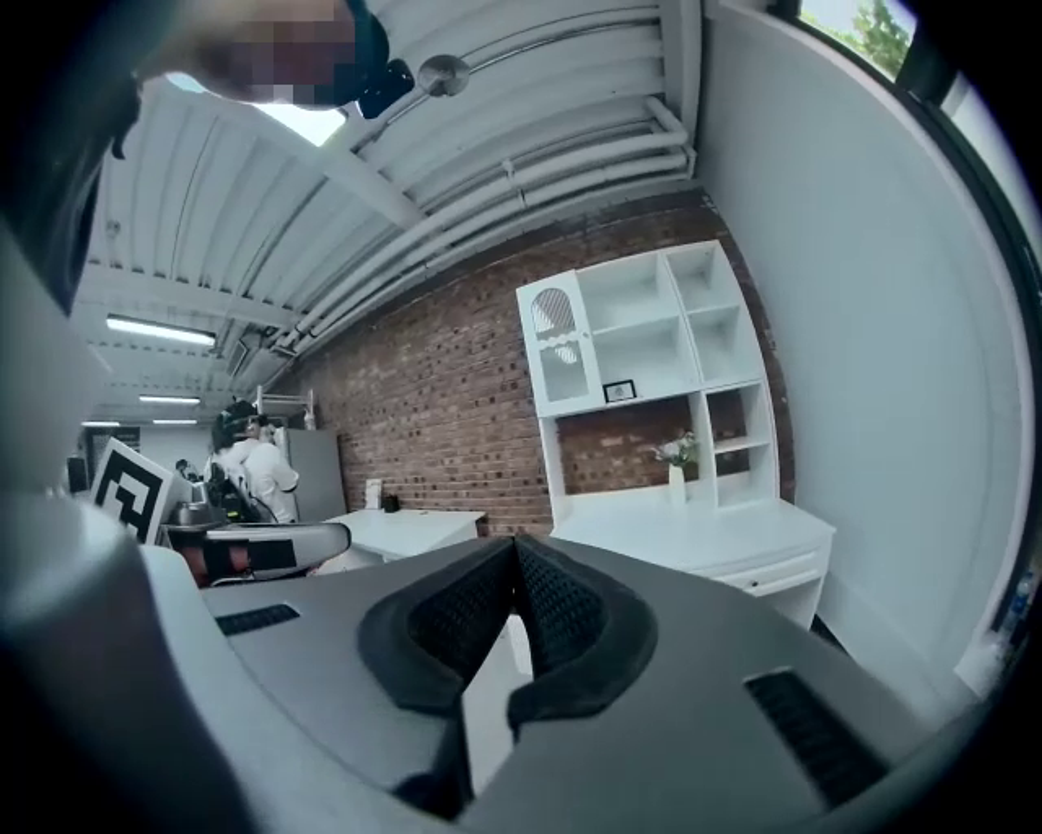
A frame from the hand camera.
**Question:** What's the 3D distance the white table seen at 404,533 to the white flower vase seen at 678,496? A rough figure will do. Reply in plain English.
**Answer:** About 142 centimetres, straight-line.

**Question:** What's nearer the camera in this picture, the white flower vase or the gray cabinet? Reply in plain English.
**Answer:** It looks like the white flower vase is nearer.

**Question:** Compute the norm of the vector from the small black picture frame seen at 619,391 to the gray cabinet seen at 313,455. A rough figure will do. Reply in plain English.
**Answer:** Just about 245 centimetres.

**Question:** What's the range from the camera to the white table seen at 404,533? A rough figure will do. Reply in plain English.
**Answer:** About 123 centimetres.

